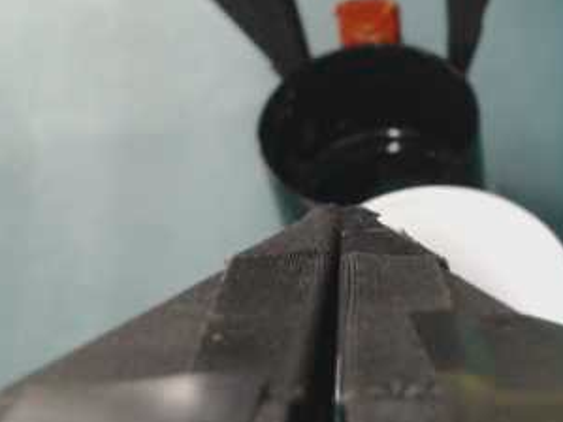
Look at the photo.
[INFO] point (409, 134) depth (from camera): 16.4 in.
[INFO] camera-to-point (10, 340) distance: 16.8 in.
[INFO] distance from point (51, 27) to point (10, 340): 6.5 in.
